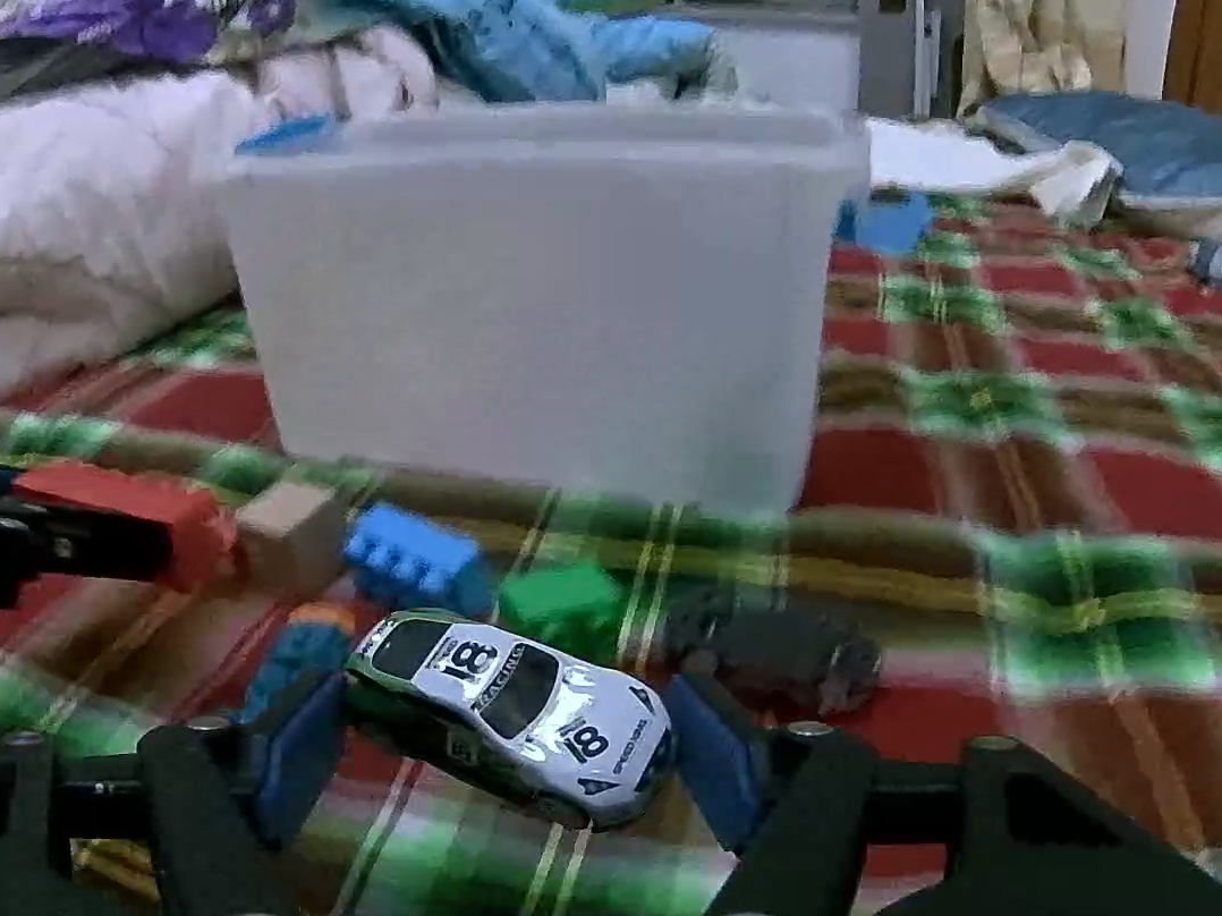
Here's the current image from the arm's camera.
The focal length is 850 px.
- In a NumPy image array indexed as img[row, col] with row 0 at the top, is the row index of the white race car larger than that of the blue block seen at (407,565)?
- Yes
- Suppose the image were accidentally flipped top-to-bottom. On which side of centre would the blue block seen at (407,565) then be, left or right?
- Left
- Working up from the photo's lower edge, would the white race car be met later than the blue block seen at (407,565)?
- No
